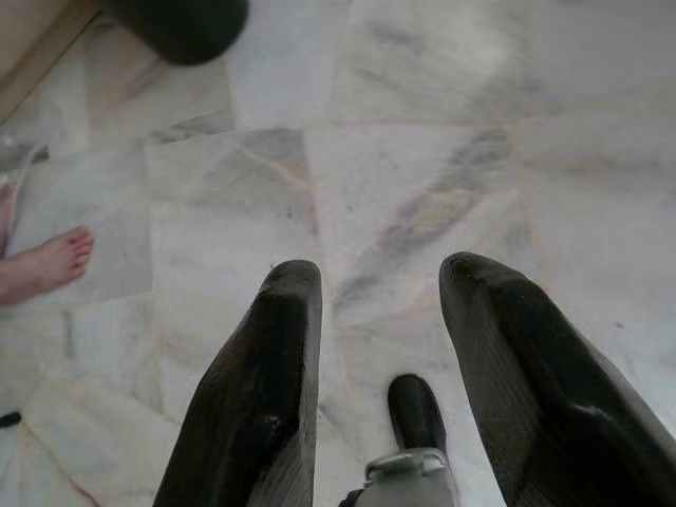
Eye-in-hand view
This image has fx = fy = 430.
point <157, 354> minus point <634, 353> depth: 15.9 cm.
